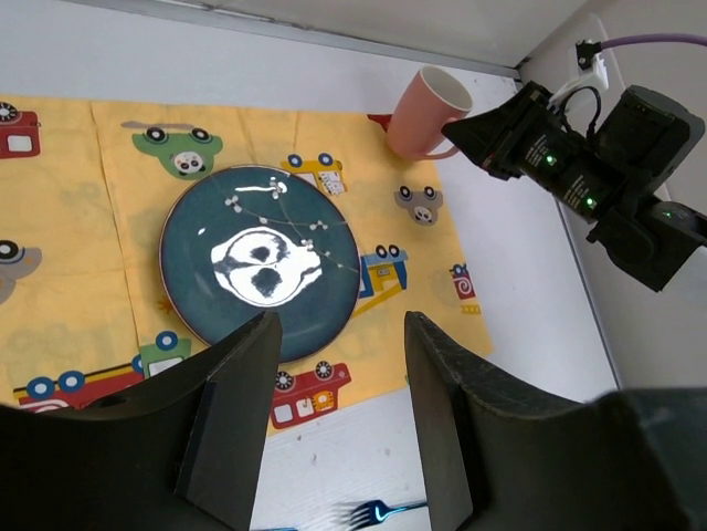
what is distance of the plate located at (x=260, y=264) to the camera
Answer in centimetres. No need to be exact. 45 cm
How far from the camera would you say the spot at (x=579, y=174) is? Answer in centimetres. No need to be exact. 41 cm
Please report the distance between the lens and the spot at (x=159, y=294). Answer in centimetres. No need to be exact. 41 cm
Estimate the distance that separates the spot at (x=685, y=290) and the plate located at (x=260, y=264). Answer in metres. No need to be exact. 0.39 m
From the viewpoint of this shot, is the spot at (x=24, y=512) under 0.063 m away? yes
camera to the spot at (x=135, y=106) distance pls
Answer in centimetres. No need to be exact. 44 cm
